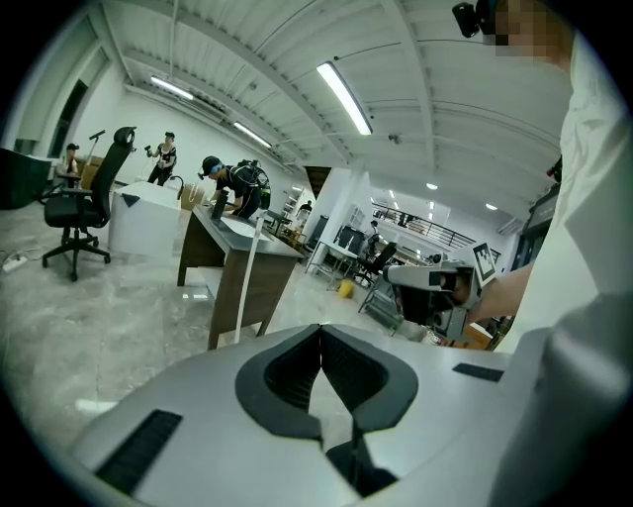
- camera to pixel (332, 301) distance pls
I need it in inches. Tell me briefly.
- Pixel (332, 301) has a depth from the camera of 91.7 inches.
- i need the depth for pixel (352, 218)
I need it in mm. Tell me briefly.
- Pixel (352, 218) has a depth from the camera of 4744 millimeters.
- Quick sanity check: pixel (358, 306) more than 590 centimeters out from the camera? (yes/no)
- No
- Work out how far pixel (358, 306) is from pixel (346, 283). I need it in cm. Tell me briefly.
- Measured in 3D, the distance from pixel (358, 306) to pixel (346, 283) is 46.8 centimeters.
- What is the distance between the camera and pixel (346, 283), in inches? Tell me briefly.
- The camera sees pixel (346, 283) at a depth of 106.8 inches.
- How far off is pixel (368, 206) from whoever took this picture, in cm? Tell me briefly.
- The estimated depth of pixel (368, 206) from the camera is 525.1 centimeters.
